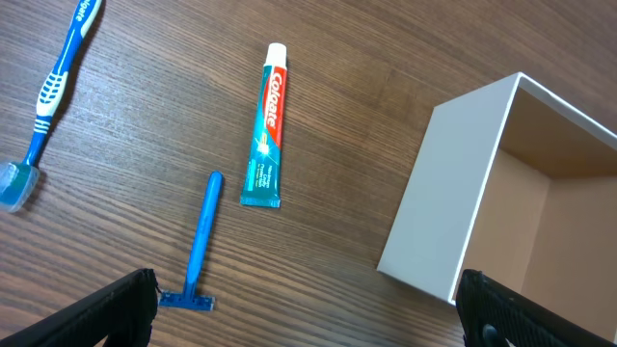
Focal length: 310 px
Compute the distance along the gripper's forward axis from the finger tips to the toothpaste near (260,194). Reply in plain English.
In the pointing direction, the distance still to close between the jaws and the toothpaste near (260,194) is 16.4 cm.

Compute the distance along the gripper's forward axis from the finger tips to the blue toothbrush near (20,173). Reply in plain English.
In the pointing direction, the distance still to close between the jaws and the blue toothbrush near (20,173) is 12.7 cm.

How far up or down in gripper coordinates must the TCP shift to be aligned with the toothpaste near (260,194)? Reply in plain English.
For the arm to point straight at the toothpaste near (260,194), its up/down shift in the gripper's own frame is 6.2 cm down.

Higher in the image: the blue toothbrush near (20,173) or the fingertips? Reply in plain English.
In the image, the blue toothbrush near (20,173) appears higher than the fingertips.

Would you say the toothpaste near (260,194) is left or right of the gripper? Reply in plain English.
Relative to the gripper, the toothpaste near (260,194) is on the left.

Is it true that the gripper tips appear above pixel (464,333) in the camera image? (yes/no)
Yes.

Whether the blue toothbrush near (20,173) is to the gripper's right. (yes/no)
No

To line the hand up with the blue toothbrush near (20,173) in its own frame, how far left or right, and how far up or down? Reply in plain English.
The in-plane displacement from the gripper axis to the blue toothbrush near (20,173) amounts to 20.5 cm to the left and 2.5 cm down.

